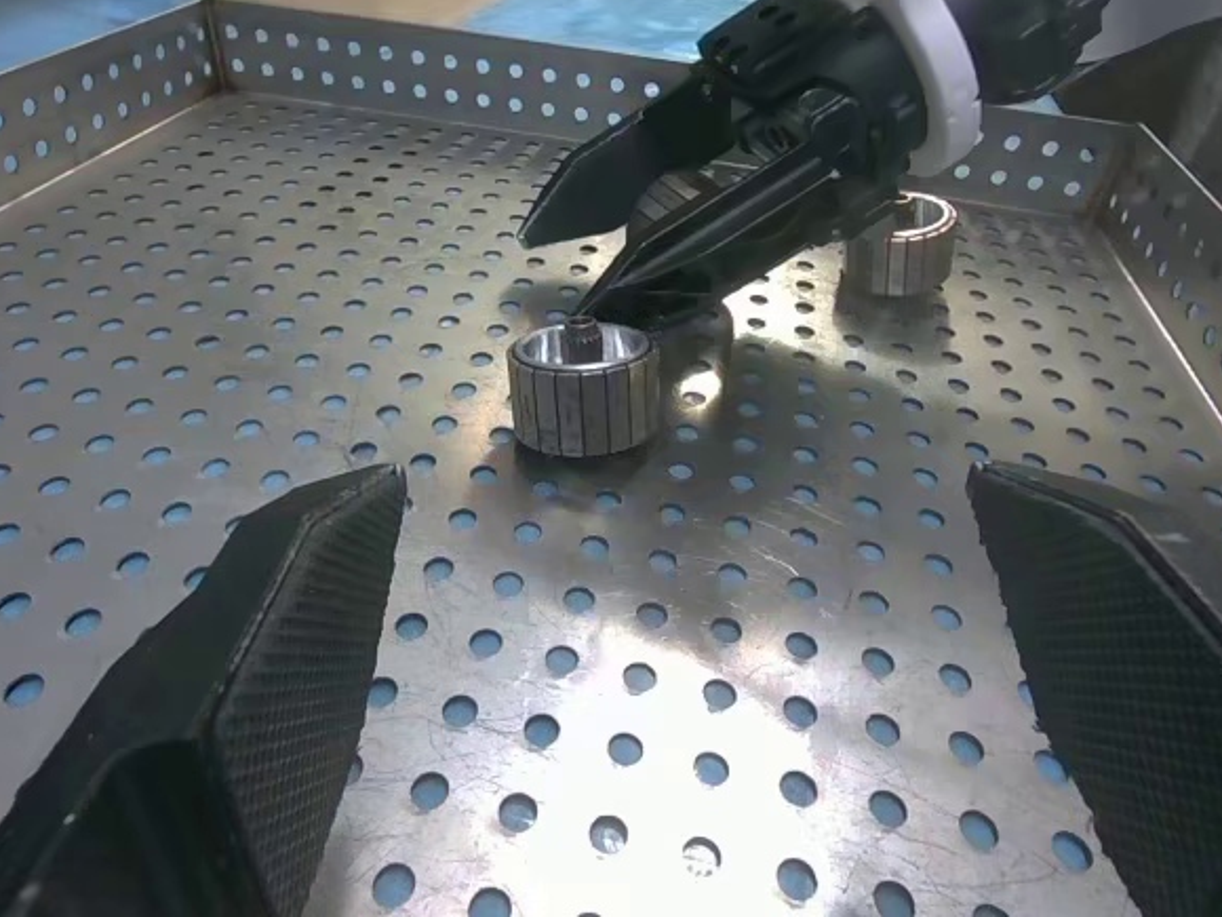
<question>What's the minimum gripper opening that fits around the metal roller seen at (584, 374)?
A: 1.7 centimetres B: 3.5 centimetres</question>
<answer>B</answer>
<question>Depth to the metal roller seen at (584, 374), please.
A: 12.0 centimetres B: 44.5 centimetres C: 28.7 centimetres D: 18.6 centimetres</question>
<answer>D</answer>
